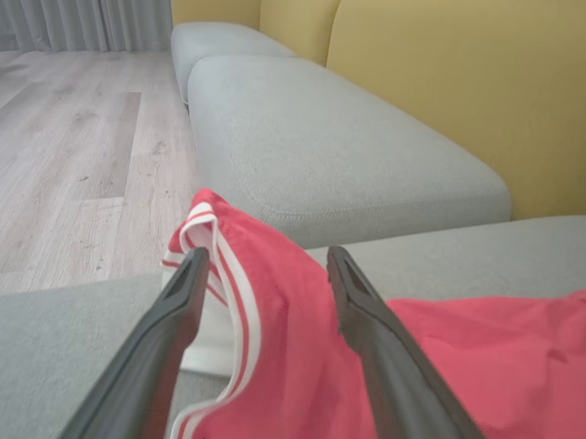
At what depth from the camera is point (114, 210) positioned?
36.50 inches

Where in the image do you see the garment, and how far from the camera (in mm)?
(491, 354), 234 mm

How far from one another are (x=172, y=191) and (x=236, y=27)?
1461 millimetres

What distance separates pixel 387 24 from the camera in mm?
1018

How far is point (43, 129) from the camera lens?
4.329 ft

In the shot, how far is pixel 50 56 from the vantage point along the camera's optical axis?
2.435m

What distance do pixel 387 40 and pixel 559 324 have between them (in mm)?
1010

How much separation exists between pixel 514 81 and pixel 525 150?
14.5cm

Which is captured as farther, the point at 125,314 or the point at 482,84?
the point at 482,84

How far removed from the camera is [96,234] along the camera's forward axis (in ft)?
2.726

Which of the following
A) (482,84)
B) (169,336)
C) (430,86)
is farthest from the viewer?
(430,86)

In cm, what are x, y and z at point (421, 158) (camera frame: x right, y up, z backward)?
(25.1, 11.9, -61.9)

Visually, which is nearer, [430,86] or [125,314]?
[125,314]

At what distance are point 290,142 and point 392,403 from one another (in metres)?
0.570

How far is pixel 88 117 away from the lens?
147.9 cm

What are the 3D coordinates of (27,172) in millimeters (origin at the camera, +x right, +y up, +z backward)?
(-985, 178, -1032)

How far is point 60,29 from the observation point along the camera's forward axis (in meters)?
2.555

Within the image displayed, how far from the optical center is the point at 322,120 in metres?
0.701
